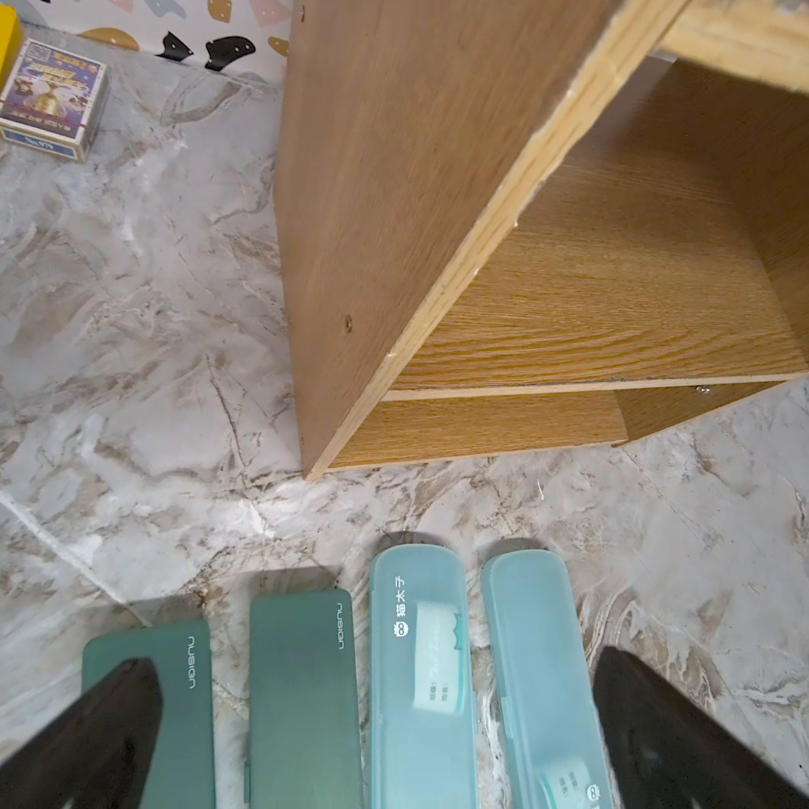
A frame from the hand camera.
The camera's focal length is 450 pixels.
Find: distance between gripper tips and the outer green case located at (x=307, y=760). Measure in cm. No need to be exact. About 23 centimetres.
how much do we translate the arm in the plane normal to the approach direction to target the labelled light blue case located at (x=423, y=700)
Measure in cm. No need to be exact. Right: 3 centimetres; down: 21 centimetres.
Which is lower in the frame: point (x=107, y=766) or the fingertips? Point (x=107, y=766).
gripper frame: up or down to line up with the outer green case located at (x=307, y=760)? Down.
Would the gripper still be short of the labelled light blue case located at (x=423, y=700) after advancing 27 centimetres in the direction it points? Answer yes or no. No.
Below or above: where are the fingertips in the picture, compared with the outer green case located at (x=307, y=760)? Above.
